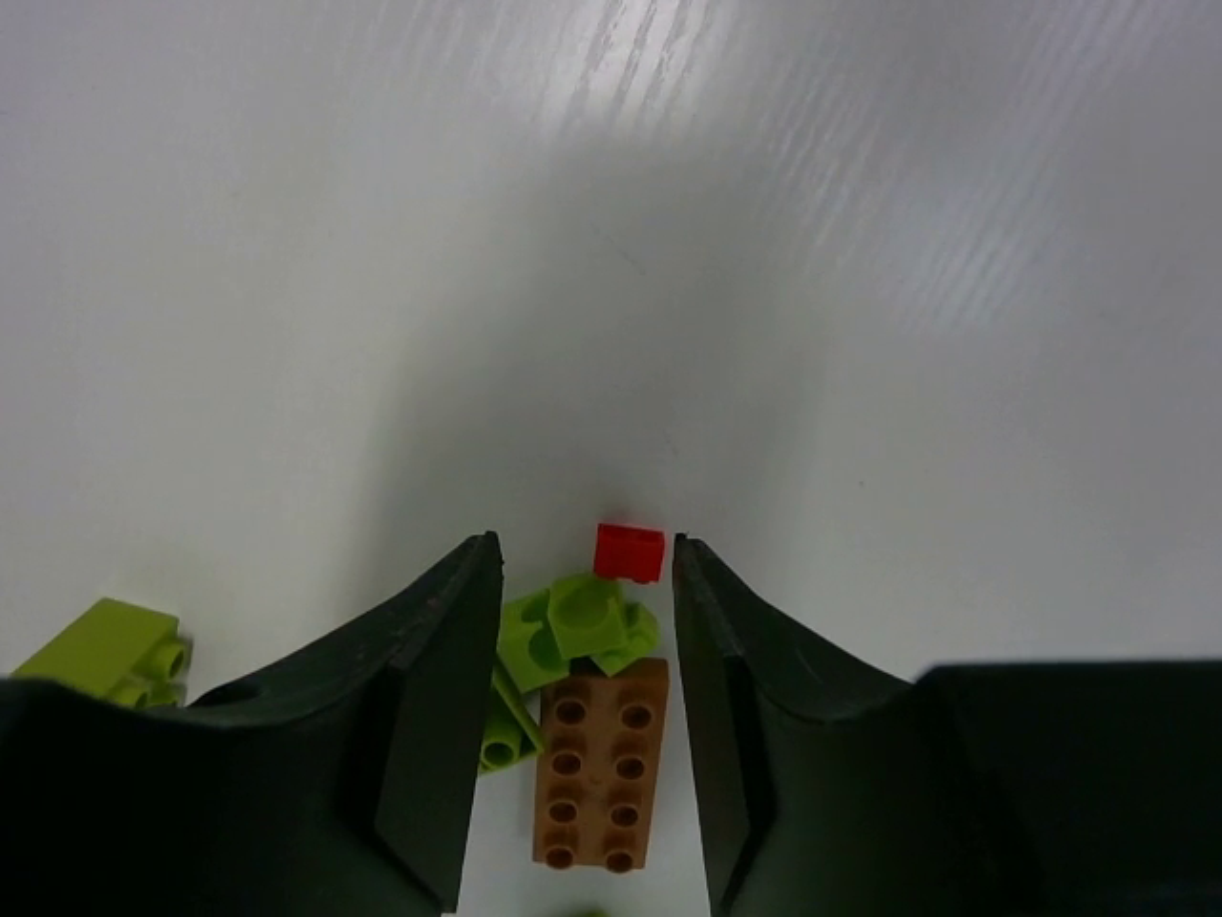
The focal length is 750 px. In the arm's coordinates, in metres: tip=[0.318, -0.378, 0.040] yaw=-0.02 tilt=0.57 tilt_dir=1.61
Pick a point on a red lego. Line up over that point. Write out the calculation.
Red lego: at (631, 553)
Going straight down, the gripper lands at: (592, 502)
Offset right in the picture: about 0.009 m
Offset up in the picture: about -0.010 m
Picture right, in the arm's axes = (cos(yaw), sin(yaw)) = (cos(-0.02), sin(-0.02)) = (1.000, -0.020)
Picture up, in the arm's axes = (-sin(yaw), cos(yaw)) = (0.020, 1.000)
Move = offset right * picture right + offset up * picture up = 0.009 * (1.000, -0.020) + (-0.010) * (0.020, 1.000) = (0.009, -0.010) m
Target = tip + move = (0.318, -0.378) + (0.009, -0.010) = (0.327, -0.388) m
Length of the move = sqrt(0.009^2 + (-0.010)^2) = 0.013 m
Lined up before the move (within 0.02 m)? 0.013 < 0.02, so yes
